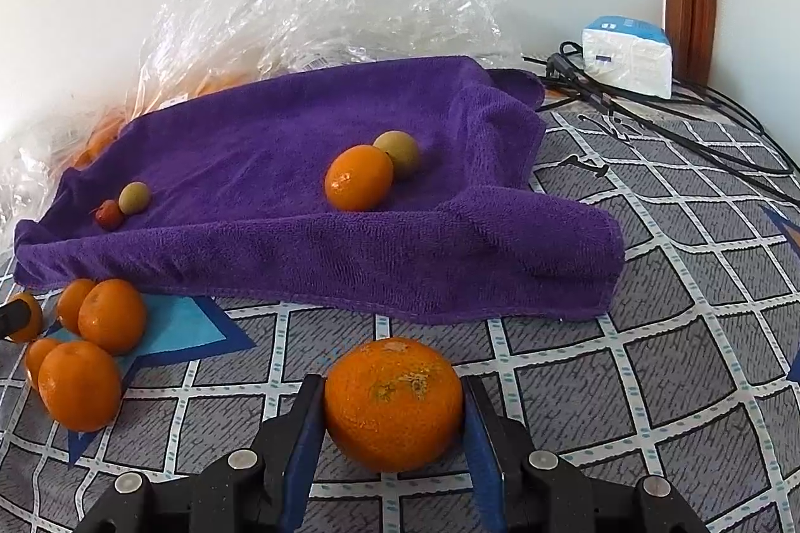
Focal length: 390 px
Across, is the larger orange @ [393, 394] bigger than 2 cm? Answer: yep
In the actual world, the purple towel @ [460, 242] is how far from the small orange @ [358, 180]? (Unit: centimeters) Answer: 6.9 cm
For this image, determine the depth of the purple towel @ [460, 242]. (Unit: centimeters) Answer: 13.1 cm
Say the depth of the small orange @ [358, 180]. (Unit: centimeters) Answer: 17.6 cm
